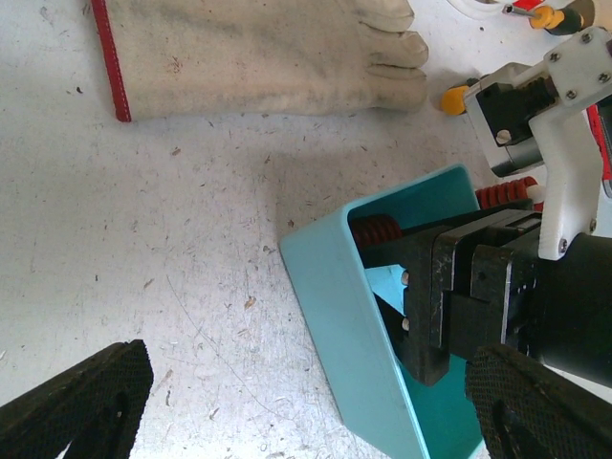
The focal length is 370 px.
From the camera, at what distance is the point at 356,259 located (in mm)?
162

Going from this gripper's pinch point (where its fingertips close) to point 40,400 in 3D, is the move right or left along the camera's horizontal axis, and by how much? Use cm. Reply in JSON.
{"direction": "left", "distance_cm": 4.6}

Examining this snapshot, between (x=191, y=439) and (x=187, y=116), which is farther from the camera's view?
(x=187, y=116)

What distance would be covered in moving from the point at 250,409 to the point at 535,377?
0.545 ft

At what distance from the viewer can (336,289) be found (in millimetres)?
183

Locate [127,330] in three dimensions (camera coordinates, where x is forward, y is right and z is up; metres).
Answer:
(0.174, -0.087, -0.045)

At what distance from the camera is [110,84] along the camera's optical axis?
0.579 ft

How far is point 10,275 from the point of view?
0.15 metres

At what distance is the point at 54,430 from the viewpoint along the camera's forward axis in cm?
6.1

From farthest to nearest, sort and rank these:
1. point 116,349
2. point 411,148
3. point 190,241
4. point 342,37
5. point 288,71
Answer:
point 411,148 > point 342,37 > point 288,71 > point 190,241 > point 116,349

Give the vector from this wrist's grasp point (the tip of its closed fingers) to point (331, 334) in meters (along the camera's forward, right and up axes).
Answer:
(0.107, 0.010, -0.021)

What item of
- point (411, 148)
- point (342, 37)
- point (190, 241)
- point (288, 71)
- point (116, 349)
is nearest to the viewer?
point (116, 349)

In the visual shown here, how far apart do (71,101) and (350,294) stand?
0.525ft

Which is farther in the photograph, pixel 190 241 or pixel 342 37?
pixel 342 37

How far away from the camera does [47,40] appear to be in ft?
0.57

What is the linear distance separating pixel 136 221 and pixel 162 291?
0.121 ft

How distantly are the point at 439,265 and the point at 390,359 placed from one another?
0.05 m

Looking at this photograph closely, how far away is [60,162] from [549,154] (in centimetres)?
20.8

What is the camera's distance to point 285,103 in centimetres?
22.3

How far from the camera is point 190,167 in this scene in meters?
0.20

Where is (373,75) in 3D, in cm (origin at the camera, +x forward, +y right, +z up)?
(26.3, 4.3, 11.3)

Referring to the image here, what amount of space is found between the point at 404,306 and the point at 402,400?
4.1 centimetres

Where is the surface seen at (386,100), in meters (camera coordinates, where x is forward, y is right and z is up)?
(0.272, 0.054, 0.097)

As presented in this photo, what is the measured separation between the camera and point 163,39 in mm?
188

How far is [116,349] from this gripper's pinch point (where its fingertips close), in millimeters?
47

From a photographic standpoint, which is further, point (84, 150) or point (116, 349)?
point (84, 150)

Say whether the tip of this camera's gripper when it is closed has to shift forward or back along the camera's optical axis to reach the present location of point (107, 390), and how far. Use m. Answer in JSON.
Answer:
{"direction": "back", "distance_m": 0.020}
